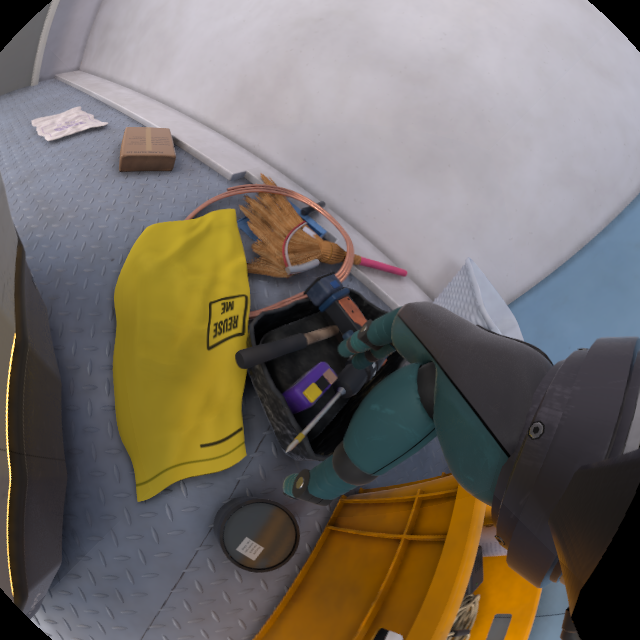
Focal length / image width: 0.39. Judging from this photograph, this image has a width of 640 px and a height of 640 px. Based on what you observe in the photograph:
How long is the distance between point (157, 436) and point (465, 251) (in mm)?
939

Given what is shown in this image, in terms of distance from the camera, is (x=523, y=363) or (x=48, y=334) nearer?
(x=523, y=363)

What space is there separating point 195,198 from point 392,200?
59.5cm

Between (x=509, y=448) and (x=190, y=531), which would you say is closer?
(x=509, y=448)

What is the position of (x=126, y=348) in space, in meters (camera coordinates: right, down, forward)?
(-0.280, 0.041, 0.288)

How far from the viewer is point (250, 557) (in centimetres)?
19.9

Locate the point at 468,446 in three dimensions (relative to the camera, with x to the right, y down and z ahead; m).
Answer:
(0.037, 0.031, 0.049)

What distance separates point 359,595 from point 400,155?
963 mm

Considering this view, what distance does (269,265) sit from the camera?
0.522m

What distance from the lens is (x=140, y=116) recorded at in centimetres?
56.0

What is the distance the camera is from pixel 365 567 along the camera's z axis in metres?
0.190

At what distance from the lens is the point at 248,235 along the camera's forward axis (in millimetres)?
570

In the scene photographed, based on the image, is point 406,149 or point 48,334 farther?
point 406,149

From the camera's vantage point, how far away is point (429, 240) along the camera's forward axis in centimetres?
76.9

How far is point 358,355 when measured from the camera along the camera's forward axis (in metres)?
0.204

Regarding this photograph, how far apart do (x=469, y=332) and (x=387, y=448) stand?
0.048 metres

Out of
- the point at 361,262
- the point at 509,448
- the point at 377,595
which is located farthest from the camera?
the point at 361,262

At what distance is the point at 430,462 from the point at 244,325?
0.530m

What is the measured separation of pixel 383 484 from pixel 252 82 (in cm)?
124.2

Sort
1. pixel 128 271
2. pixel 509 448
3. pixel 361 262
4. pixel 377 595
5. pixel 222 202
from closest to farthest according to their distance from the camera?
pixel 509 448
pixel 377 595
pixel 128 271
pixel 222 202
pixel 361 262

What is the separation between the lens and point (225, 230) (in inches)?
20.29

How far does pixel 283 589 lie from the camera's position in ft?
0.707

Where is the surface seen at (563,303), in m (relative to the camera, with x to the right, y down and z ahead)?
(0.757, -0.051, 0.520)
